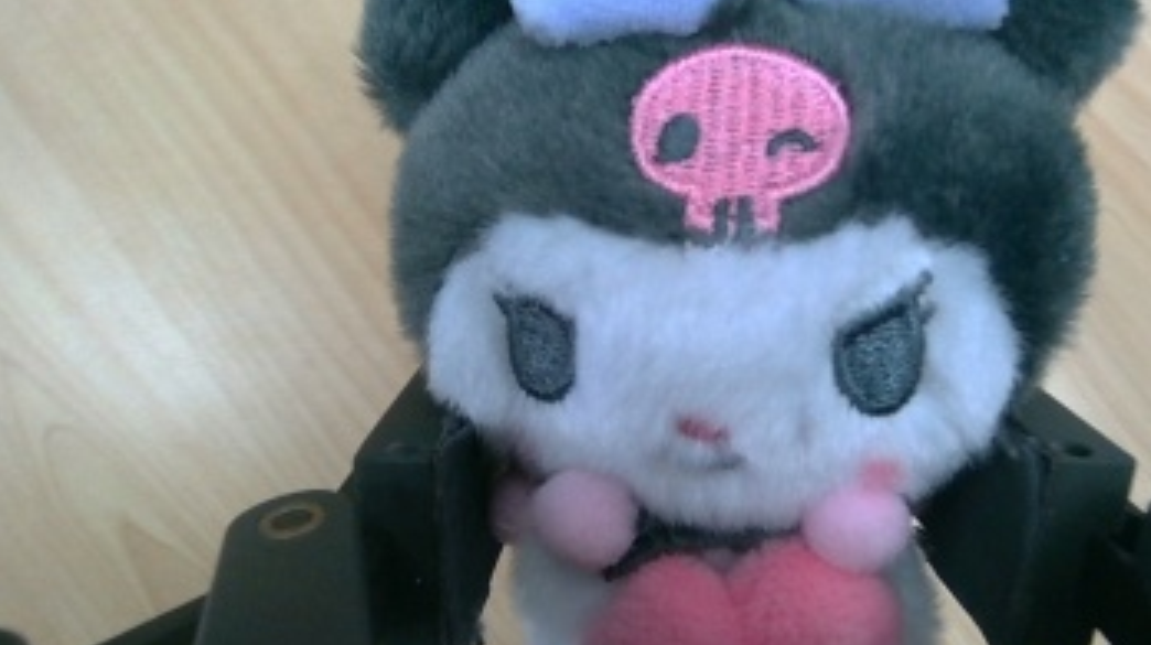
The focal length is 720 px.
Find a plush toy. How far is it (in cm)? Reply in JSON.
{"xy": [745, 196], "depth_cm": 6.4}
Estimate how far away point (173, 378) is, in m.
0.244
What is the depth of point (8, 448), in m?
0.245
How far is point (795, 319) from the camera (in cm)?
6.6
